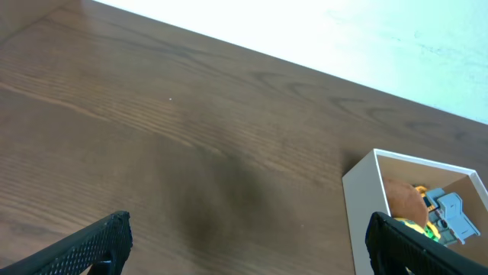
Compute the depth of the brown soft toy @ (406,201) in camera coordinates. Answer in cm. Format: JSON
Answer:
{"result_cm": 36.0}
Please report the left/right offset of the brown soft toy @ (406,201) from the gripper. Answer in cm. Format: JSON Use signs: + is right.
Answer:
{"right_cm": 23.6}
